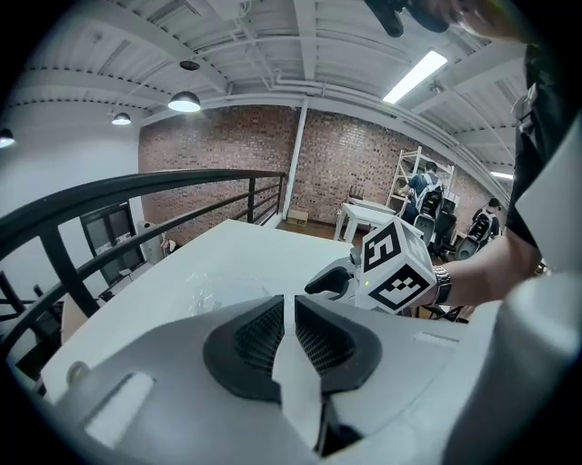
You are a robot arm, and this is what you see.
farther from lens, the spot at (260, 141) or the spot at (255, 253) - The spot at (260, 141).
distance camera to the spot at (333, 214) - 9.9ft.
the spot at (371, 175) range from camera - 8.4ft.
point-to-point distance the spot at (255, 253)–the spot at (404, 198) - 10.1ft.
